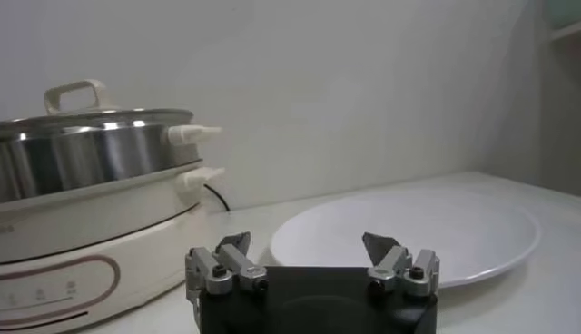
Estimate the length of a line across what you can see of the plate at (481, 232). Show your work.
True size: about 29.5 cm
Edge pixels: (285, 222), (535, 247)
Apparent size = sqrt((535 - 285)^2 + (247 - 222)^2) = 251 px
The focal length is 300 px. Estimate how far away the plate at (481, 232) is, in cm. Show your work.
Depth = focal length * true size / apparent size = 300 * 29.5 / 251 = 35.3 cm
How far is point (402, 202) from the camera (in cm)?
52.8
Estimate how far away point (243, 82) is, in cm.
70.5
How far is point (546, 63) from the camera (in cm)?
72.3
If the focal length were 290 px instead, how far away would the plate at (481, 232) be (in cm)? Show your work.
Depth = focal length * true size / apparent size = 290 * 29.5 / 251 = 34.1 cm
